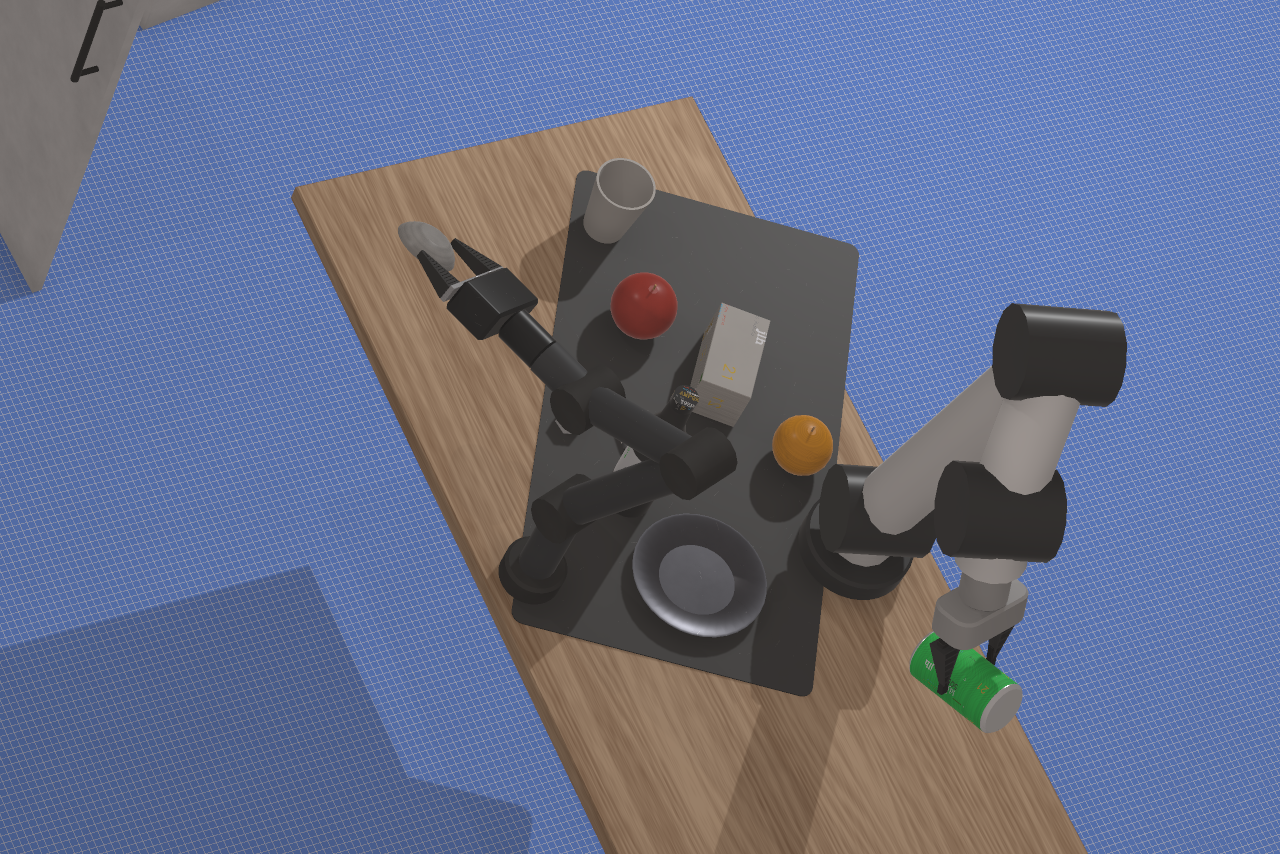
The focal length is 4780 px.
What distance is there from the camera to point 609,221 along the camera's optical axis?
5827 millimetres

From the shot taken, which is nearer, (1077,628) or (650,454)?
(650,454)

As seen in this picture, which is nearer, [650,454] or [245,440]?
[650,454]

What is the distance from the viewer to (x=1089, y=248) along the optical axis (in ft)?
22.80

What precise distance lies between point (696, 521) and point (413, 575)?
72.9 centimetres

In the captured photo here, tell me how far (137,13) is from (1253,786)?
1.90 metres

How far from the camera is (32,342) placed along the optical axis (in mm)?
6320

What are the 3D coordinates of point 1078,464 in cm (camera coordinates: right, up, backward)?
(61.8, -5.3, -673.9)

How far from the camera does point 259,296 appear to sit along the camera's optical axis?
6.47m

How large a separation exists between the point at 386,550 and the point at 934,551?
2.584ft

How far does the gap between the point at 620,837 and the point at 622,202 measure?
862 millimetres

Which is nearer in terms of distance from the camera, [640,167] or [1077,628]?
[640,167]

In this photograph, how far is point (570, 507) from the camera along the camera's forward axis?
5415mm

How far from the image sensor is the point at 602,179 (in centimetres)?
584.6

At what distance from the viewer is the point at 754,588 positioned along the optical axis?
18.584 feet

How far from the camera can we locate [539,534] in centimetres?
549.0

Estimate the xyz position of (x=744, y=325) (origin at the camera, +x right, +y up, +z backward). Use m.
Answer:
(0.127, 0.123, -5.789)
